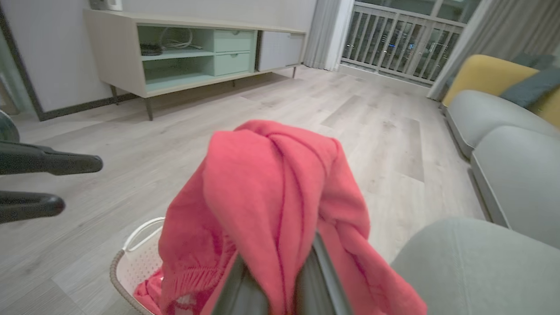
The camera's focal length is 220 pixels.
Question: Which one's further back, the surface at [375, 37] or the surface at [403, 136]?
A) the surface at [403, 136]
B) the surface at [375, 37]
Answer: B

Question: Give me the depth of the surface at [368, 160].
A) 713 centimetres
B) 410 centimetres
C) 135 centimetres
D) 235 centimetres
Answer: C

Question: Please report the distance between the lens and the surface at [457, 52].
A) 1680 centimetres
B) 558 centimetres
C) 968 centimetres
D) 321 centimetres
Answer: D

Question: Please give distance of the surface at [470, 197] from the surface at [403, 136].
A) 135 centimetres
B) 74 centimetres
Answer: B

